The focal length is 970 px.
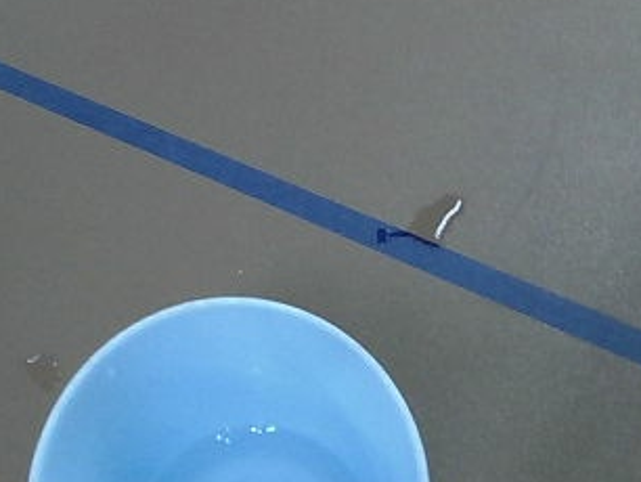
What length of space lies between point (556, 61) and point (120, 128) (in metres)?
0.15

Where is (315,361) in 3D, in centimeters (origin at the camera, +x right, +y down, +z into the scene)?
(-0.1, 2.6, 21.4)

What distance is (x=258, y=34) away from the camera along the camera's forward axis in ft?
1.12

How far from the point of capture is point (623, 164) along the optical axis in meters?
0.31

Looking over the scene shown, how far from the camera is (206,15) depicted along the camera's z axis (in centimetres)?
34.8

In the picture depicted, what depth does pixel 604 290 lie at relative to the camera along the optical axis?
290 millimetres

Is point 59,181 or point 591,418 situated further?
point 59,181

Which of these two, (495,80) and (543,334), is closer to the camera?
(543,334)

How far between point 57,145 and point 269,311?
153mm

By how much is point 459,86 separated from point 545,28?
3.9 centimetres

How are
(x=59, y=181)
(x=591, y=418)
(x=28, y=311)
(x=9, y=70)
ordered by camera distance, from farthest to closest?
(x=9, y=70), (x=59, y=181), (x=28, y=311), (x=591, y=418)

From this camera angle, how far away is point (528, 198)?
0.31m

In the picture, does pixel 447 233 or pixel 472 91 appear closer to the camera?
pixel 447 233

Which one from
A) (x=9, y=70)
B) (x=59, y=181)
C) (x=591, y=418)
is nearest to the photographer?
(x=591, y=418)

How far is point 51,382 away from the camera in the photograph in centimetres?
28.2

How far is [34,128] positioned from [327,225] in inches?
4.30

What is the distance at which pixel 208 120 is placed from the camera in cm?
32.5

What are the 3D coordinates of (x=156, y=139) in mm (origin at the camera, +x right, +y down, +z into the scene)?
(-56, -34, 323)

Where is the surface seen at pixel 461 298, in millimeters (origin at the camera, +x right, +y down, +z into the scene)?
(41, 17, 290)

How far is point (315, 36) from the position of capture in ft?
1.12

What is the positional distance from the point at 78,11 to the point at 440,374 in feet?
0.62

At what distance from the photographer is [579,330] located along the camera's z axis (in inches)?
11.20

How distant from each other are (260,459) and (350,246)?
7.5 cm
